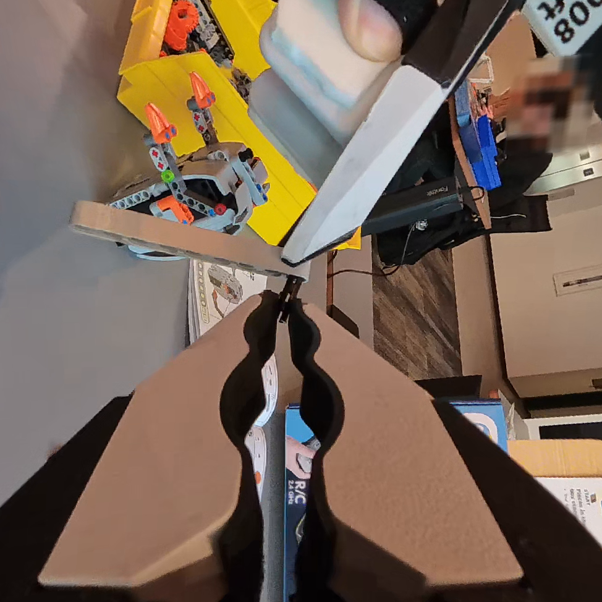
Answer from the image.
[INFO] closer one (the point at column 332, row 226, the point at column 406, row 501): the point at column 406, row 501
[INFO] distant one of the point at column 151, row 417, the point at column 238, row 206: the point at column 238, row 206
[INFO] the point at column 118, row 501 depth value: 7.2 centimeters
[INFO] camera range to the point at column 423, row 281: 421.8 centimeters
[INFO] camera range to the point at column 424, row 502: 7.2 centimeters
